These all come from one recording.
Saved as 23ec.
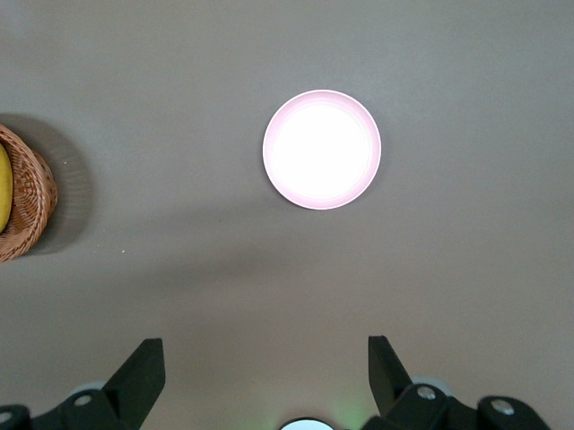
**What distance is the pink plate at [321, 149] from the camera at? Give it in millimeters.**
595

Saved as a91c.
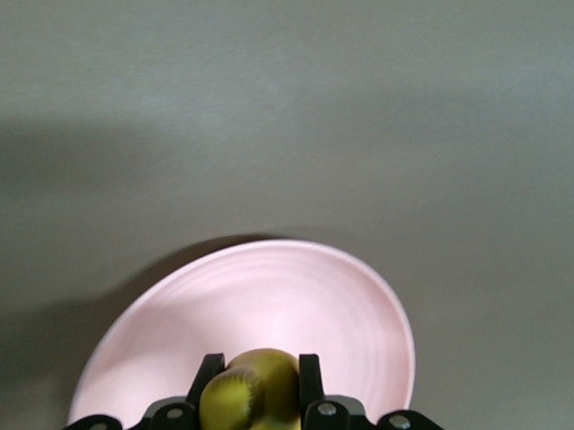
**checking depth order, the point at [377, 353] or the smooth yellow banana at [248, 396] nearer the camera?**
smooth yellow banana at [248, 396]

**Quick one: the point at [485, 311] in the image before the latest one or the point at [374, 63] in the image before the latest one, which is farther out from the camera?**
point at [485, 311] in the image before the latest one

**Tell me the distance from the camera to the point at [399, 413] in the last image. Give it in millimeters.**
112

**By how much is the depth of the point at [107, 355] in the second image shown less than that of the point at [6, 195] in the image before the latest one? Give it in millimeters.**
372

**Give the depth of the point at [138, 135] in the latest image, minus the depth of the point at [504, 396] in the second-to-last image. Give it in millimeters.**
-490

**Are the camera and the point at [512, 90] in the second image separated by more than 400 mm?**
no

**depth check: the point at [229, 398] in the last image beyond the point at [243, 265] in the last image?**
no

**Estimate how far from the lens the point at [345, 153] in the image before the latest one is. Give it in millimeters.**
595

